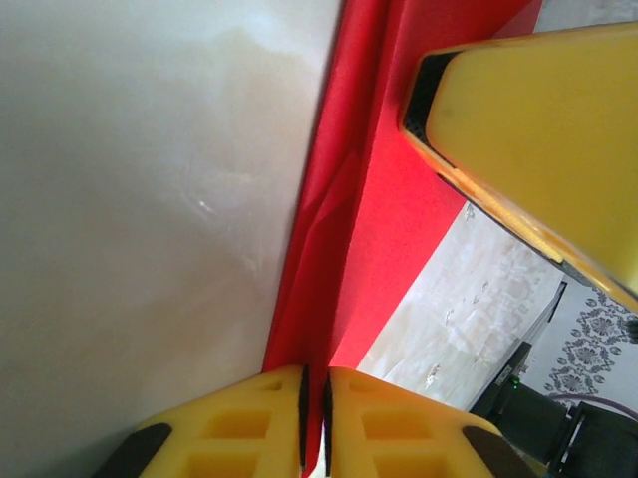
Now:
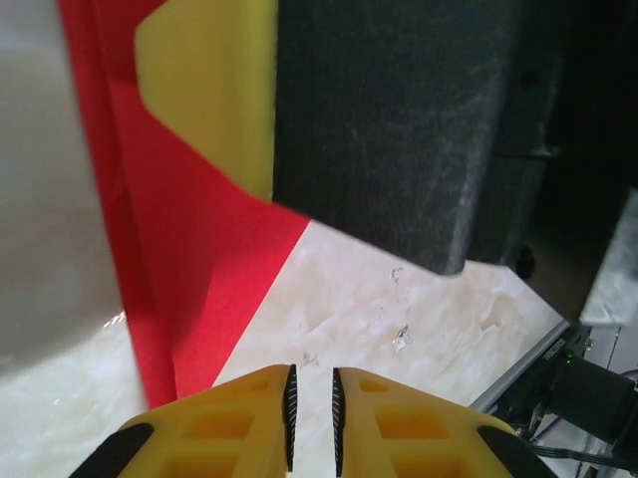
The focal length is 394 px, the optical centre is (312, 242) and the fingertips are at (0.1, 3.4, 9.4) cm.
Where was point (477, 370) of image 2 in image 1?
[460, 399]
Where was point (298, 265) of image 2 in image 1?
[399, 311]
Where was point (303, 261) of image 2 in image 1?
[403, 307]
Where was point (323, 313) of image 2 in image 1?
[398, 357]
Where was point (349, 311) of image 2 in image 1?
[412, 354]
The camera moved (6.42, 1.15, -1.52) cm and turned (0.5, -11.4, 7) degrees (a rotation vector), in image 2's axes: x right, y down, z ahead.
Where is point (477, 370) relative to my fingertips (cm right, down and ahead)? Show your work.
Same point in image 1: (460, 399)
Lens distortion: small
Without the rotation = (460, 399) rotated by (-0.5, 11.4, -7) degrees = (580, 394)
Disparity in x = 580 - 477 = 103 px
Pixels from centre = 580 - 312 = 268 px
Depth = (focal length * move right - pixels from centre * move ahead) / disparity = (394 * 6.42 - 268 * (-1.52)) / 103 = (2529.48 - (-407.36)) / 103 = 2936.84 / 103 = 28.5 cm
Right of the camera ≈ 12.0 cm
Down from the camera ≈ 9.4 cm
From the fingertips = (right, down, depth) - fingertips = (12.0, 9.4, 28.5) - (0.1, 3.4, 9.4) = (11.9, 6.0, 19.1) cm
Would the fingertips close on that exact spot? no
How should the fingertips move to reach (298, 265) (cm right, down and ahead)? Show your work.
Same point in image 1: (399, 311)
Lens distortion: small
Without the rotation = (399, 311) rotated by (-0.5, 11.4, -7) degrees = (495, 303)
Disparity in x = 495 - 298 = 197 px
Pixels from centre = 495 - 312 = 183 px
Depth = (focal length * move right - pixels from centre * move ahead) / disparity = (394 * 6.42 - 183 * (-1.52)) / 197 = (2529.48 - (-278.16)) / 197 = 2807.64 / 197 = 14.3 cm
Right of the camera = (x - centre x) * depth / focal length = (298 - 312) * 14.3 / 394 = -0.5 cm
Down from the camera = (y - centre y) * depth / focal length = (265 - 242) * 14.3 / 394 = 0.8 cm
From the fingertips = (right, down, depth) - fingertips = (-0.5, 0.8, 14.3) - (0.1, 3.4, 9.4) = (-0.6, -2.6, 4.9) cm
Would the fingertips close on that exact spot? no
